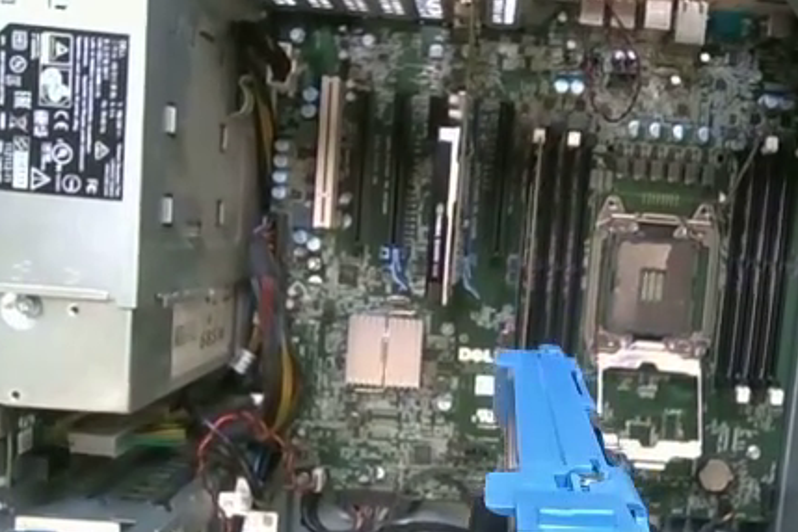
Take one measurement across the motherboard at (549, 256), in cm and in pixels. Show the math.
True size ≈ 31.0 cm
Opposite edges: (282, 242), (797, 269)
Size in the image = √((797 − 282)² + (269 − 242)²) = 516 px
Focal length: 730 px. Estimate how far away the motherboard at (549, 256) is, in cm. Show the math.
Depth = focal length × true size / size in the image = 730 × 31.0 / 516 = 43.9 cm
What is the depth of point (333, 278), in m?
0.435
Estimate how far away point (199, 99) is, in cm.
33.5
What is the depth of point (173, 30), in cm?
30.2
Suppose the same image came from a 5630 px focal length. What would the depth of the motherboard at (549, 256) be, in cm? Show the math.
Depth = focal length × true size / size in the image = 5630 × 31.0 / 516 = 338.2 cm
